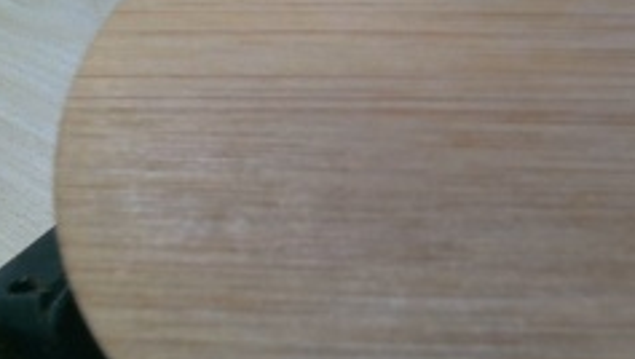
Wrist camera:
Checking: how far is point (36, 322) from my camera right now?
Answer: 7.0 centimeters
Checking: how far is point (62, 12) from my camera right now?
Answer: 18.4 centimeters
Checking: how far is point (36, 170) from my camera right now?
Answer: 15.7 centimeters
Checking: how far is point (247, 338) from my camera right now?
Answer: 5.2 centimeters
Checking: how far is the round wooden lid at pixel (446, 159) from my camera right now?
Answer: 5.4 centimeters
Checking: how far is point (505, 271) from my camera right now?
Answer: 5.0 centimeters
